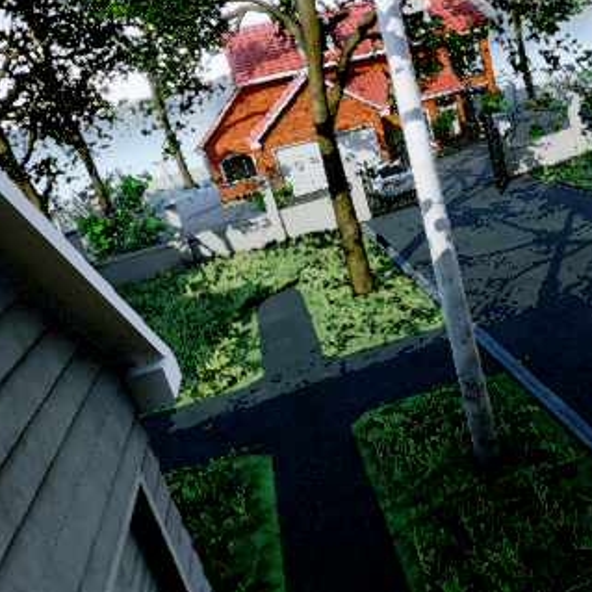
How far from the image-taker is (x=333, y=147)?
45.4 ft

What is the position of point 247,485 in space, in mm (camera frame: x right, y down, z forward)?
(-591, 2657, 9008)

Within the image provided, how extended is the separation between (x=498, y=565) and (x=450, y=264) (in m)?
3.24

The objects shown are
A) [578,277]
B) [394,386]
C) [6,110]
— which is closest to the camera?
[394,386]

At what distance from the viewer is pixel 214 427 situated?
10832 millimetres

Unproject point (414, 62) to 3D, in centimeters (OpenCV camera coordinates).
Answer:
(317, -624, 1506)

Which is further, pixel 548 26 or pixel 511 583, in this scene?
pixel 548 26

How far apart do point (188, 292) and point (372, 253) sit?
546 centimetres

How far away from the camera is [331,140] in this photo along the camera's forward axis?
13.8 metres

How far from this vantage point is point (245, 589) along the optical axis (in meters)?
7.18

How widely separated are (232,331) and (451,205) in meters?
10.5

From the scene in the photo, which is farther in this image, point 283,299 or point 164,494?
point 283,299

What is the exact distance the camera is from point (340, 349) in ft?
40.3

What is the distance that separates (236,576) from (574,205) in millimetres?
14500

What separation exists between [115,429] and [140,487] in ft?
1.49

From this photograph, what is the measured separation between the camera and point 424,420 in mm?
9059

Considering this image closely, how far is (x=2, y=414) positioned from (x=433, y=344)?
30.3ft

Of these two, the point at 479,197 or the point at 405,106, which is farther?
the point at 479,197

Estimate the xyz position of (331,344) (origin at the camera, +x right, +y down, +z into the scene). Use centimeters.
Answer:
(81, 97, 1256)

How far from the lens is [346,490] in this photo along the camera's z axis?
8.13m

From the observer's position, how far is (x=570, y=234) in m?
14.6

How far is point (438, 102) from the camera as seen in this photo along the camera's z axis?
108 ft

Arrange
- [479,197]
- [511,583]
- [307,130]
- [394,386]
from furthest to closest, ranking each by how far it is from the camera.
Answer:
1. [307,130]
2. [479,197]
3. [394,386]
4. [511,583]
